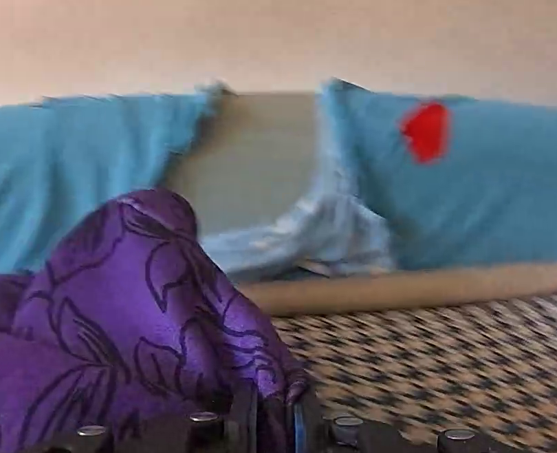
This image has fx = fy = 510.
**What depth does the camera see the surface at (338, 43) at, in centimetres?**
48.9 cm

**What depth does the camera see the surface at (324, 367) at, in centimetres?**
33.7 cm

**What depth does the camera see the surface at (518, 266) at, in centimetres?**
45.2 cm

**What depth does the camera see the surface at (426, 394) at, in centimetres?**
31.4 cm

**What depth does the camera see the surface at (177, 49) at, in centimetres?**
46.8 cm

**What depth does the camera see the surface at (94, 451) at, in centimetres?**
7.5 cm

